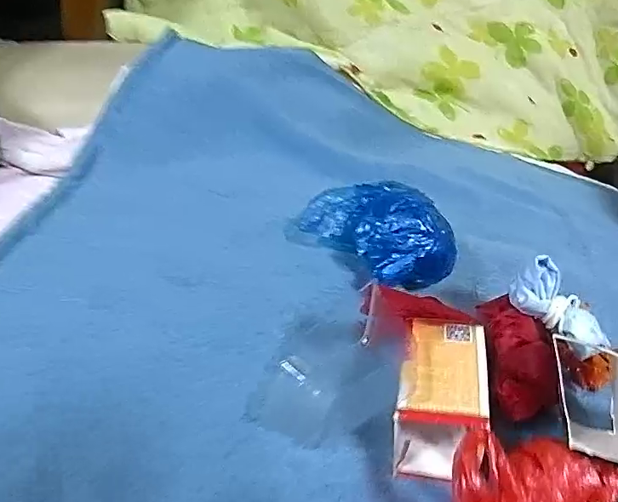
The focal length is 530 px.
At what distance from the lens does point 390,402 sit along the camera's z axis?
294 mm

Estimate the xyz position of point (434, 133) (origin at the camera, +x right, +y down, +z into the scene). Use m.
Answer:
(0.186, -0.184, 0.761)

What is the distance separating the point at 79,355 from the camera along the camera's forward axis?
11.57 inches

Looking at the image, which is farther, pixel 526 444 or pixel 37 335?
pixel 37 335

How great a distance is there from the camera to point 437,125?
0.785 meters

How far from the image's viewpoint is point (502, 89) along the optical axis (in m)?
0.822

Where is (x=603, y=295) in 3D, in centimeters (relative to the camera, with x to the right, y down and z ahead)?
(27.1, 2.3, 43.0)

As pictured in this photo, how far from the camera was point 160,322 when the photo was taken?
0.325 m

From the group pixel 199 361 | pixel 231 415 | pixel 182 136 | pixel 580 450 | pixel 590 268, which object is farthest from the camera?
pixel 182 136

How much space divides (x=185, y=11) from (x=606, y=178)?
0.823 metres

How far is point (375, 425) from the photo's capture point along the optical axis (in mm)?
279

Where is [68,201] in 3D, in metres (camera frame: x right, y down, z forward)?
(-0.217, -0.056, 0.449)

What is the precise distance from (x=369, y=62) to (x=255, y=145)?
1.160 feet

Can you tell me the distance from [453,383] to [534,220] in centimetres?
33.2

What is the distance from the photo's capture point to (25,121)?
1.944ft

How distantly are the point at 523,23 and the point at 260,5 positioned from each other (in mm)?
461

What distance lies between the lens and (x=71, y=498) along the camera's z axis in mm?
215

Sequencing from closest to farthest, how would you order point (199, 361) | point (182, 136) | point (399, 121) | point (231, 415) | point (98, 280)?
point (231, 415) < point (199, 361) < point (98, 280) < point (182, 136) < point (399, 121)

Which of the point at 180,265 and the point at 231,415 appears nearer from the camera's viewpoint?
the point at 231,415

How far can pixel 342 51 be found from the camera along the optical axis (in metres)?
0.805

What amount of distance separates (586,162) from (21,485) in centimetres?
94.6

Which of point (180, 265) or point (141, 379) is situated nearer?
point (141, 379)

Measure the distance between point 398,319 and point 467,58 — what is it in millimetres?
669
